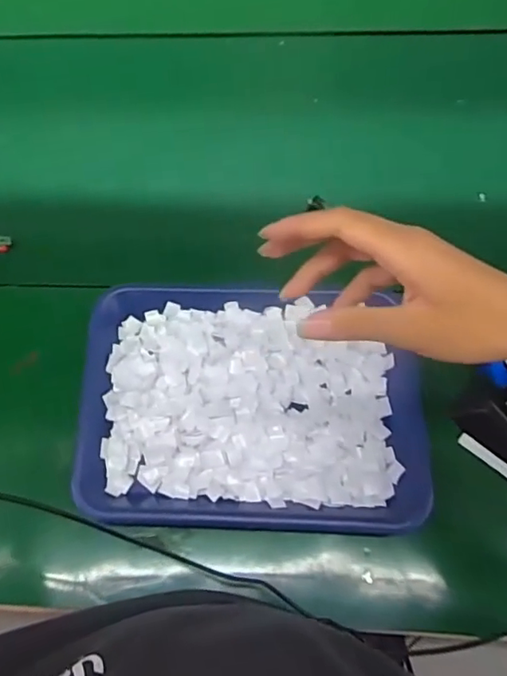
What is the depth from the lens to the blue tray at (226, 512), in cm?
58.0
